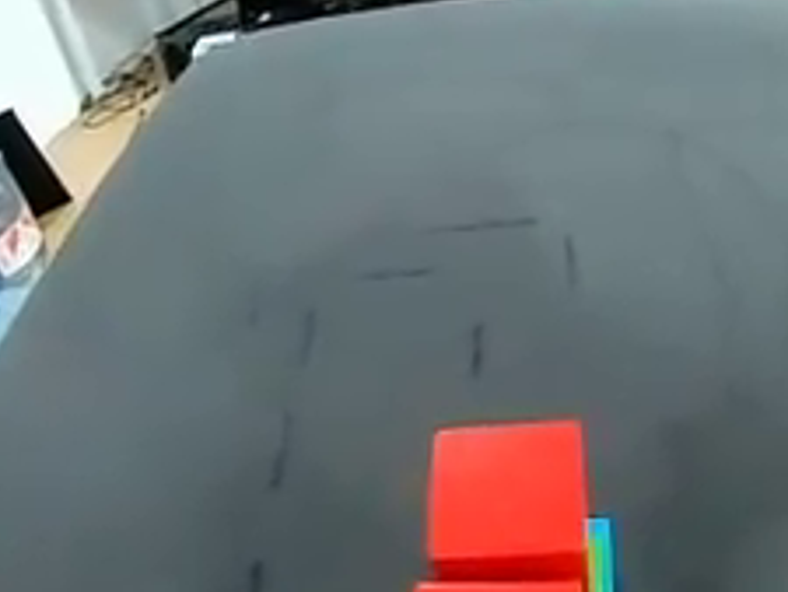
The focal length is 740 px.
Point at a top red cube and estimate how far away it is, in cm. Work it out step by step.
Pixel: (506, 481)
Edges: (429, 506), (586, 506)
Apparent size = 586 - 429 = 157 px
True size: about 3.0 cm
Distance from the camera = focal length * true size / apparent size = 740 * 3.0 / 157 = 14.1 cm
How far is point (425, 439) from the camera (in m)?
0.304
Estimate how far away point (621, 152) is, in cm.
42.9
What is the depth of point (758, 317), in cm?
32.7
